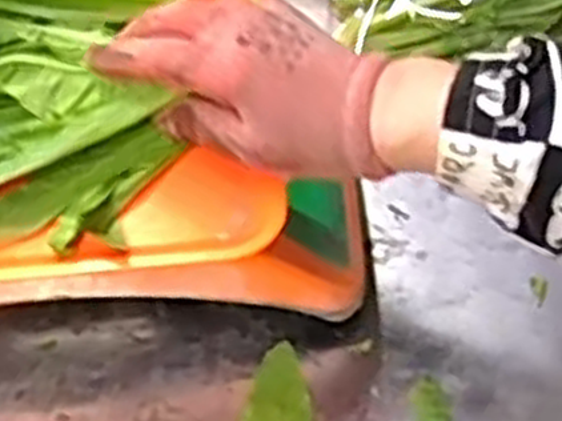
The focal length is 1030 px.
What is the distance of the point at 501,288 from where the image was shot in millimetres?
610

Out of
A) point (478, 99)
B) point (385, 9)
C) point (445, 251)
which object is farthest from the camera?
point (385, 9)

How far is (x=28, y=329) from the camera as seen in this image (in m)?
0.603

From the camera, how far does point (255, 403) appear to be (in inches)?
22.11

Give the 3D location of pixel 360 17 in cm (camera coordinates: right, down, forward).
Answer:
(5.5, -13.3, 70.2)

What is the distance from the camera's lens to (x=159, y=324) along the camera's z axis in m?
0.601

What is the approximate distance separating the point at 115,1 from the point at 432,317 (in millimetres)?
256

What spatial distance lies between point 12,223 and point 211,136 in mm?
103

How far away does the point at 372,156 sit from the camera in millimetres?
466

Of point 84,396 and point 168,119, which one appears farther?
point 84,396

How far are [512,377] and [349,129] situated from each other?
0.199 m

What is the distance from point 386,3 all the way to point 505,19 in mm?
82

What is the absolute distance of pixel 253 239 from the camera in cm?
49.6

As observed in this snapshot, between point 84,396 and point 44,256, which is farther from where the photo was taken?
point 84,396

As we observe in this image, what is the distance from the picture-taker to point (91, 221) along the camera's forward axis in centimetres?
49.8

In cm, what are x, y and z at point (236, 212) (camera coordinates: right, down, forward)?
(-2.2, 0.1, 50.8)

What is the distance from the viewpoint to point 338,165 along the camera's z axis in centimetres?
47.2

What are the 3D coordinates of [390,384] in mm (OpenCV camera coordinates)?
(61, 96, 574)

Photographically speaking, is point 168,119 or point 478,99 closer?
point 478,99

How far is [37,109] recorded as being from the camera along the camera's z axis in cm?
52.1

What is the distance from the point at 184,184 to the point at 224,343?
11.9 centimetres

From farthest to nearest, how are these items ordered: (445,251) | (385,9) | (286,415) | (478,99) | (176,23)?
(385,9)
(445,251)
(286,415)
(176,23)
(478,99)

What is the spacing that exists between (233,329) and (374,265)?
0.095 meters
